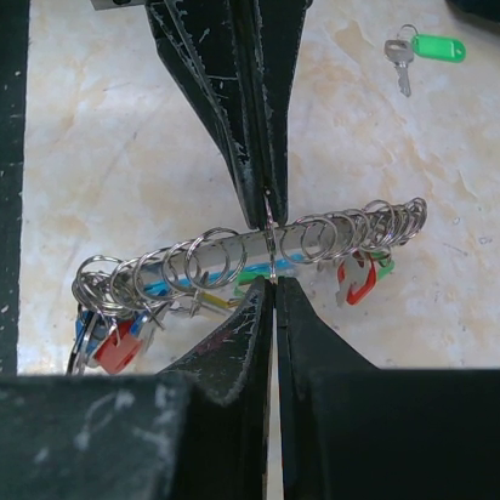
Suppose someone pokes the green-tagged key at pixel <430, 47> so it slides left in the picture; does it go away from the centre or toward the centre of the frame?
Toward the centre
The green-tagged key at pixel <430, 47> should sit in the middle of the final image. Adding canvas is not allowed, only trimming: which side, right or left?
Left
